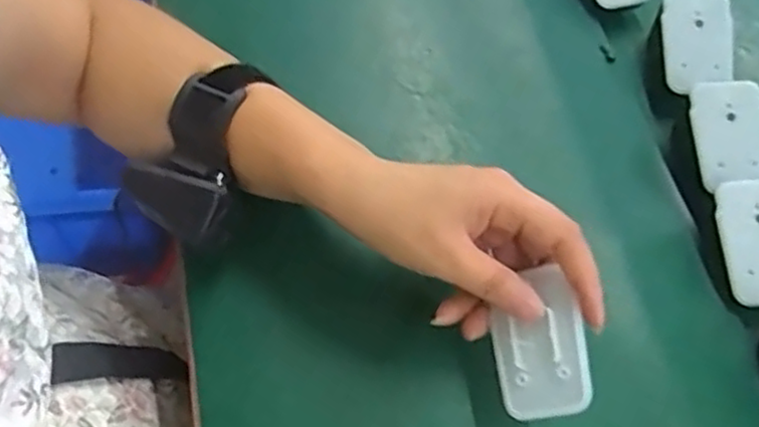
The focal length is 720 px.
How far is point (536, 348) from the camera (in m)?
0.338
